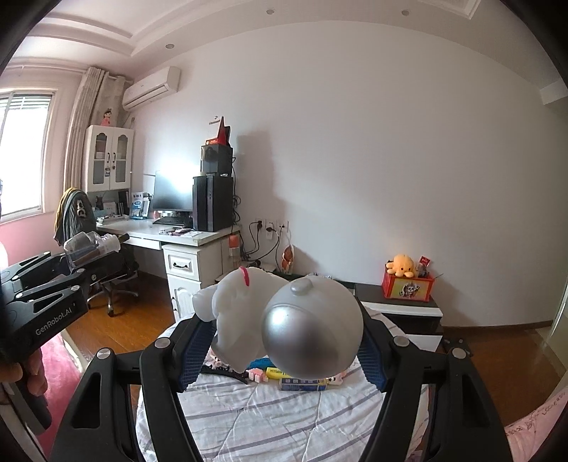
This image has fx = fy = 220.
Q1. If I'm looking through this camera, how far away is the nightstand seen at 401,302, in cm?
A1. 117.1

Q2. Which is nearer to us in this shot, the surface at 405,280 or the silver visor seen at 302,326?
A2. silver visor seen at 302,326

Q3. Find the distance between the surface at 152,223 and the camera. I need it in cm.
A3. 161.9

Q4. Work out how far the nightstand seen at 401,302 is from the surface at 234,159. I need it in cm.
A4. 154.0

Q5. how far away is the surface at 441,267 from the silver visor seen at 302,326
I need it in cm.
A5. 167.8

